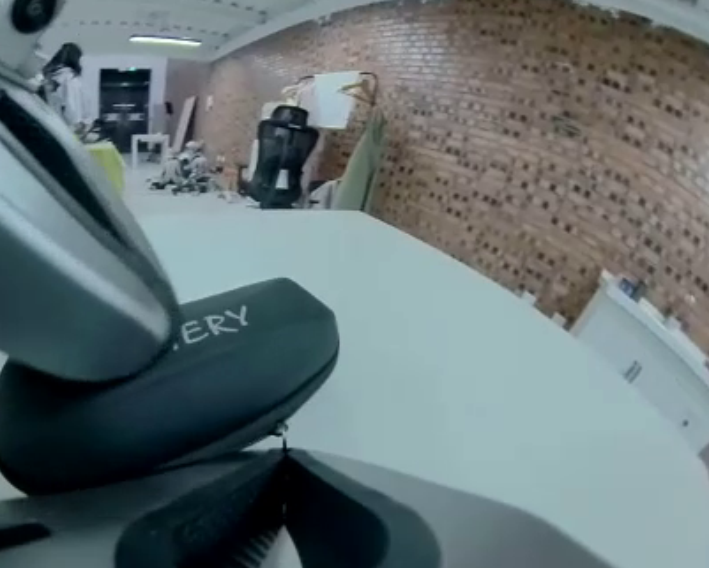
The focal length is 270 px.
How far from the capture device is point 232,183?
3.31 meters

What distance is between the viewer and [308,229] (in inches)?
16.89

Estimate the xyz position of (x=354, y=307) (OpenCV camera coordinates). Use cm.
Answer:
(0.0, 2.2, 26.4)

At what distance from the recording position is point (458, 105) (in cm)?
185.3

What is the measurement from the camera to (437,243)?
2169mm

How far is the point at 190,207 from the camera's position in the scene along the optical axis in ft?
9.10

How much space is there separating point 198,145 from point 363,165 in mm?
4988

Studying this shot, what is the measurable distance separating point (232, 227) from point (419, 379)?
1.076 ft

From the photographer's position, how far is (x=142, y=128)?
600.1 cm

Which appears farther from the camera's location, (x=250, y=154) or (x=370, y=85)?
(x=250, y=154)

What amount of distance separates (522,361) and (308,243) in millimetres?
298

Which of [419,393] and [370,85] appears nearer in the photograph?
[419,393]

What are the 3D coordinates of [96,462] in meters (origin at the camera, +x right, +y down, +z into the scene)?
(-0.101, 0.072, 0.061)

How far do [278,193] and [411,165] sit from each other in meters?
1.10

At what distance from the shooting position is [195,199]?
3.15m

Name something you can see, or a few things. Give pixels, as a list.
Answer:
- case (216, 372)

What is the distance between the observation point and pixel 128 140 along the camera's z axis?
5.83 m

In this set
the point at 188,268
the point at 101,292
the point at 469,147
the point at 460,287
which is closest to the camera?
the point at 101,292
